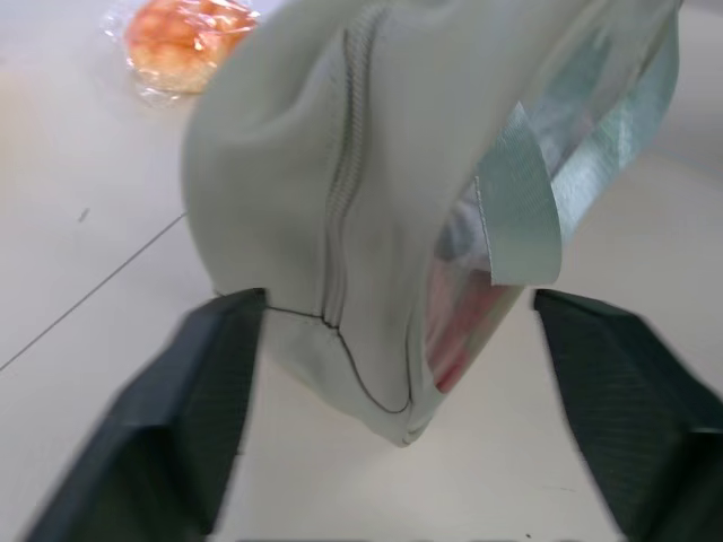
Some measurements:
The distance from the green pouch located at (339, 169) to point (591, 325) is 61mm.
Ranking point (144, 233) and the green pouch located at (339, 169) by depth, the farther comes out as point (144, 233).
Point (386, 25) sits 93mm from the camera.
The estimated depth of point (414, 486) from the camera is 182mm.
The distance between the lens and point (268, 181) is 106mm.
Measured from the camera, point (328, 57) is 96mm away.
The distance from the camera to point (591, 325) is 80mm.
